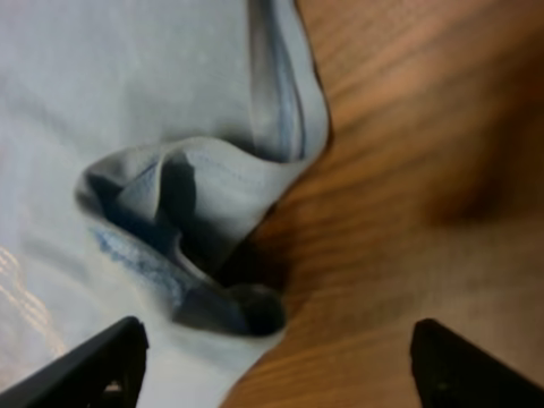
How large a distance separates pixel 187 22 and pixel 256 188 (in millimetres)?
62

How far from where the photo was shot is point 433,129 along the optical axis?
0.340 ft

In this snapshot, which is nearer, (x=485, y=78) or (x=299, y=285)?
(x=485, y=78)

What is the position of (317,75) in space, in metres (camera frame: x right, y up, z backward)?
(0.014, 0.040, -0.115)

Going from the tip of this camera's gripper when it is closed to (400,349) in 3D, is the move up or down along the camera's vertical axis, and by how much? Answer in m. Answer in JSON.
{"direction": "down", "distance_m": 0.019}

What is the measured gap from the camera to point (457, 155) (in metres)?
0.103

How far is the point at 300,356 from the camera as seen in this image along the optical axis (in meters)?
0.159

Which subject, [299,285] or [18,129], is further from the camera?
[18,129]

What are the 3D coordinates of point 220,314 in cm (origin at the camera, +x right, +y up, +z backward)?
(-1.7, -3.6, -12.0)

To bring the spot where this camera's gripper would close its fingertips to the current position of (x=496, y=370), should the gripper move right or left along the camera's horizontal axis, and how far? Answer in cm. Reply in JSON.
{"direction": "right", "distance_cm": 3.8}

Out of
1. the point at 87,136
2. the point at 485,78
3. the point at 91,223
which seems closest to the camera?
the point at 485,78

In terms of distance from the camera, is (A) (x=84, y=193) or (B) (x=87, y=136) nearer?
(A) (x=84, y=193)

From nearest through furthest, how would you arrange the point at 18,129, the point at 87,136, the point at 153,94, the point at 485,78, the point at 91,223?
the point at 485,78
the point at 91,223
the point at 153,94
the point at 87,136
the point at 18,129

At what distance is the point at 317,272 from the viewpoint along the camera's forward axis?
0.139 m

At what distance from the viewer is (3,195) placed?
0.222m

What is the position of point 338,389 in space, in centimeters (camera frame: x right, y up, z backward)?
(2.8, -7.9, -15.6)

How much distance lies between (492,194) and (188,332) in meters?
0.101

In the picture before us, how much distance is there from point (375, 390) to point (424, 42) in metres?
0.128

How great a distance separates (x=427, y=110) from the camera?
10.2 cm

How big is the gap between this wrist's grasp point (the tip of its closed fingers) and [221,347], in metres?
0.038

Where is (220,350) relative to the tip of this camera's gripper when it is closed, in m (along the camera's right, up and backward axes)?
(-0.019, -0.017, -0.033)

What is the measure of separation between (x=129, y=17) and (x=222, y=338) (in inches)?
4.73

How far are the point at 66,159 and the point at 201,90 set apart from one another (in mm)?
92

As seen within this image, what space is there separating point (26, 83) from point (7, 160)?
0.180 feet

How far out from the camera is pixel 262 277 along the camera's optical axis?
0.152 meters

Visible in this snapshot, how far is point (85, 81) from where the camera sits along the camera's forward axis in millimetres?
158

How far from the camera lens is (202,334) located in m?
0.119
